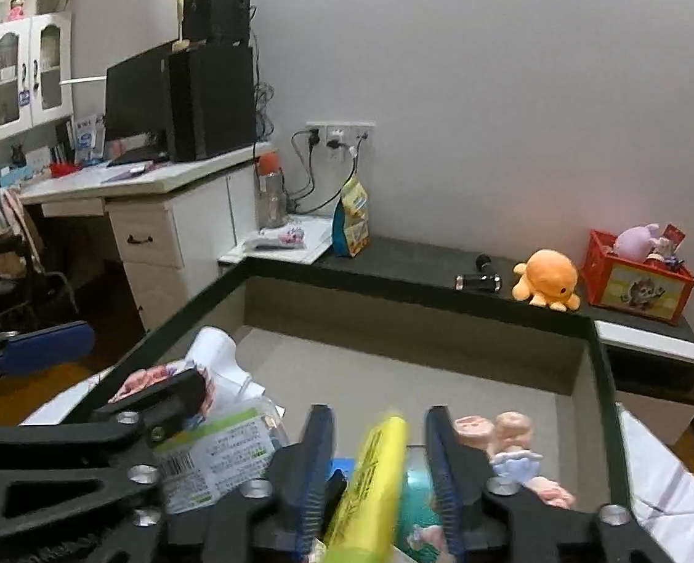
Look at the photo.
closer one (point (x=300, y=426), point (x=345, y=249)): point (x=300, y=426)
spatial distance point (x=647, y=306) to point (x=300, y=426): 107.8 centimeters
point (x=531, y=184) camera depth: 104.1 centimeters
closer: point (x=154, y=407) or point (x=647, y=306): point (x=154, y=407)
distance from camera to point (x=563, y=373): 23.7 centimeters
